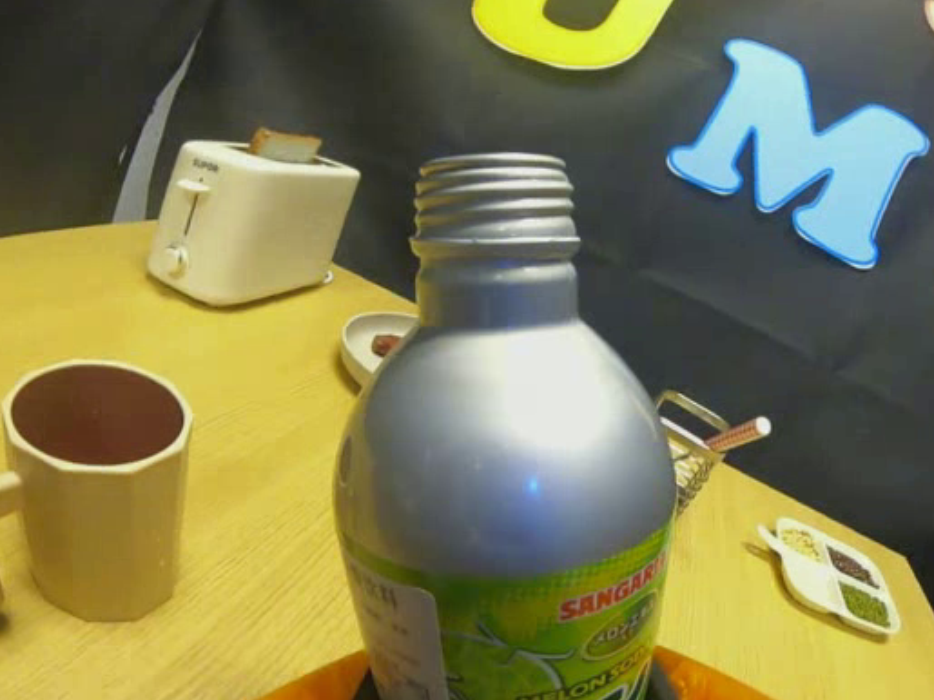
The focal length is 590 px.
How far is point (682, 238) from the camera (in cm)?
73.0
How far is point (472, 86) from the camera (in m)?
0.73
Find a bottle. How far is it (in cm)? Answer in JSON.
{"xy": [508, 510], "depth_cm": 8.2}
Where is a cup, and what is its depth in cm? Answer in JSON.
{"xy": [95, 486], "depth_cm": 17.0}
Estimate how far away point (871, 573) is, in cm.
49.7
